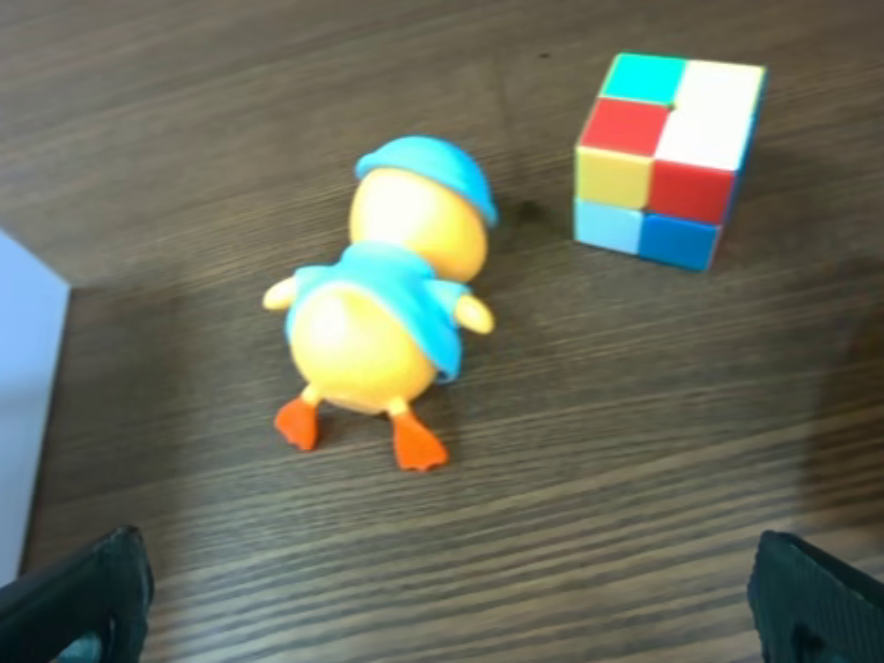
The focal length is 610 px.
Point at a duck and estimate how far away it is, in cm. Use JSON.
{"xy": [379, 308], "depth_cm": 18.1}
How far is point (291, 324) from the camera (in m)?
0.192
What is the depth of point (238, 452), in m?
0.216
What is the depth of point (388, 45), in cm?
32.6
